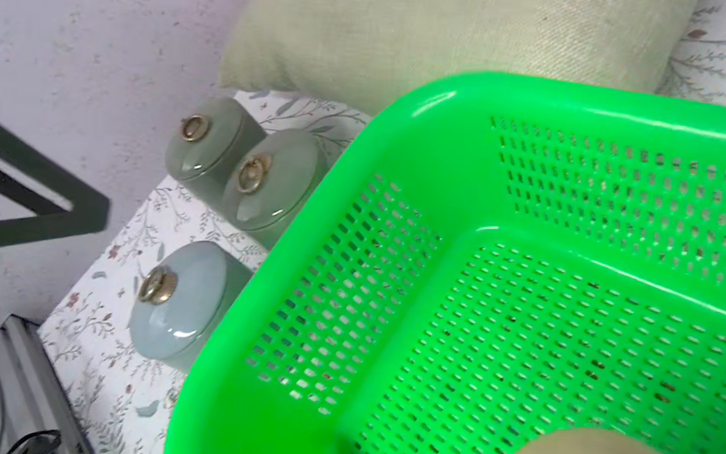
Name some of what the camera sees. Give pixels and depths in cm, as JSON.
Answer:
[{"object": "basket", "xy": [651, 108], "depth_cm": 20.8}]

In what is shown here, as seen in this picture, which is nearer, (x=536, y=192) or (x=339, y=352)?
(x=536, y=192)

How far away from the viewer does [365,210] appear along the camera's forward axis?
1.007ft

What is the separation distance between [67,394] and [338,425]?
1.081ft

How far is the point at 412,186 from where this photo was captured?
322mm

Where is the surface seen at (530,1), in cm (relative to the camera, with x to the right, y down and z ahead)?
(9.5, -11.6, 27.7)

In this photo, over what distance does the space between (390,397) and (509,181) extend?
149mm

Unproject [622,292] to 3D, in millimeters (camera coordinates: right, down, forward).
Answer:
(151, 35, 264)

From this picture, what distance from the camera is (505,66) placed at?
0.280 m

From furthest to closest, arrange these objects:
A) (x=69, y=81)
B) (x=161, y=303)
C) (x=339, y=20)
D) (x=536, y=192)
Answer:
(x=69, y=81) → (x=339, y=20) → (x=161, y=303) → (x=536, y=192)

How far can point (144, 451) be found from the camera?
1.347ft

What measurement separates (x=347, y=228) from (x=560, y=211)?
0.418 feet

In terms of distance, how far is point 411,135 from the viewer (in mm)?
307

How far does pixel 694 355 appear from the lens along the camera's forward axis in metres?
0.227

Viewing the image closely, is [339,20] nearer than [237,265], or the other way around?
[237,265]

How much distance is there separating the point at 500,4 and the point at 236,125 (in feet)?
0.761

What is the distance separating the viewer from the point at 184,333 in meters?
0.324

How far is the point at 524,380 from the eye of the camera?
0.269 metres
